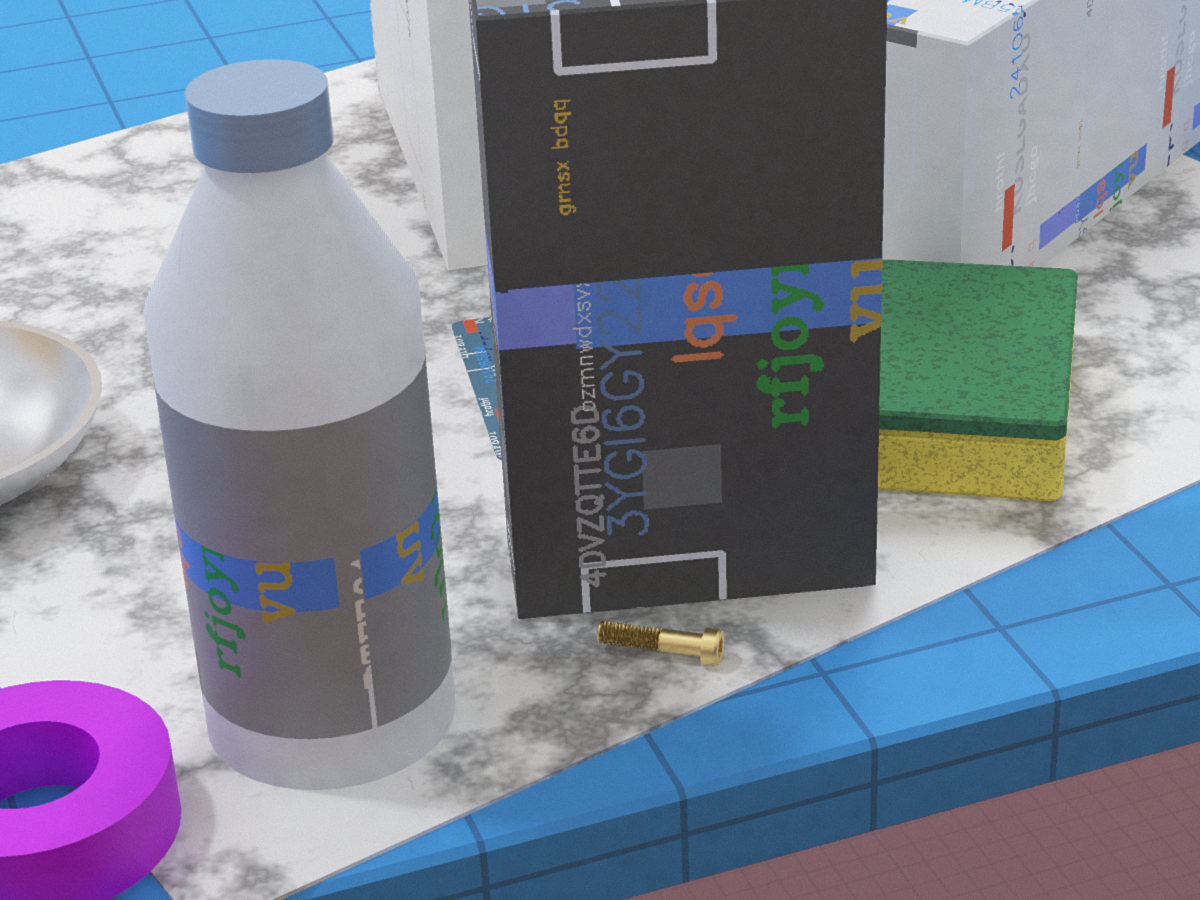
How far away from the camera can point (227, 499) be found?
54.2 centimetres

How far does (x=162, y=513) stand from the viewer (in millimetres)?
688

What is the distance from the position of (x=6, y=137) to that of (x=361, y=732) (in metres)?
0.423

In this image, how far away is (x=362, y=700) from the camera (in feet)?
1.870

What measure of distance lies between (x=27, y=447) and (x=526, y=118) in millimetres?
222

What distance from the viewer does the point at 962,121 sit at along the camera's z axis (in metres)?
0.721

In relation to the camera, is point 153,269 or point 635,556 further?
point 153,269

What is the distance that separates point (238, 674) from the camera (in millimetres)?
569

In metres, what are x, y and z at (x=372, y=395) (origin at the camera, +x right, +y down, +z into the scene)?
(-0.049, -0.012, 0.535)

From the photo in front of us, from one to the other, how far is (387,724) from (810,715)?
103 millimetres

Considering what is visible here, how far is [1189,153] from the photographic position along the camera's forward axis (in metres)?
0.865

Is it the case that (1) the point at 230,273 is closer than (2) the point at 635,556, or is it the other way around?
(1) the point at 230,273

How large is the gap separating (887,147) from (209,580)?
0.279 m

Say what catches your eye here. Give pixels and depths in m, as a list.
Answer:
- bottle [299,448]: 0.533 m

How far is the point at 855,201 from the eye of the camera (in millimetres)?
585

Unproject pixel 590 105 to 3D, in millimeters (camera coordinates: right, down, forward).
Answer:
(-2, -78, 566)

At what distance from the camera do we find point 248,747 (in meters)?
0.580

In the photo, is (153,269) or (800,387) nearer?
(800,387)
